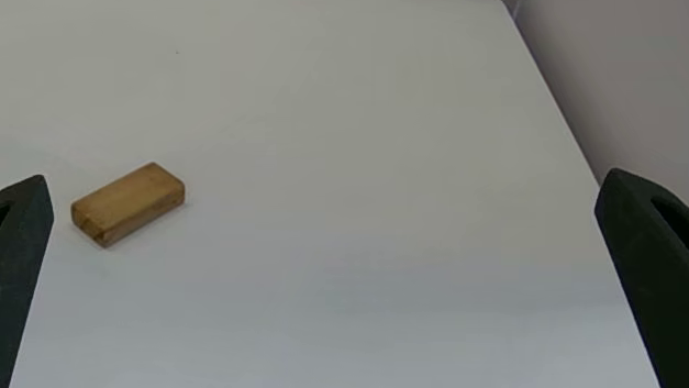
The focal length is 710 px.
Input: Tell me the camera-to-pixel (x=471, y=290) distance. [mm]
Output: ~389 mm.
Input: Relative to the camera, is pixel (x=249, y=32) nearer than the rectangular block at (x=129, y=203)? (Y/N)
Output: N.
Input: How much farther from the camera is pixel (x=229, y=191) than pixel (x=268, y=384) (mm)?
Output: ~108 mm.
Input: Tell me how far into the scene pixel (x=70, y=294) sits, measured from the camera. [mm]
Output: ~340 mm.
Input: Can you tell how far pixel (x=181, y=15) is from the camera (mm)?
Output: ~608 mm.
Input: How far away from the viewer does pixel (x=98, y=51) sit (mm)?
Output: ~540 mm.
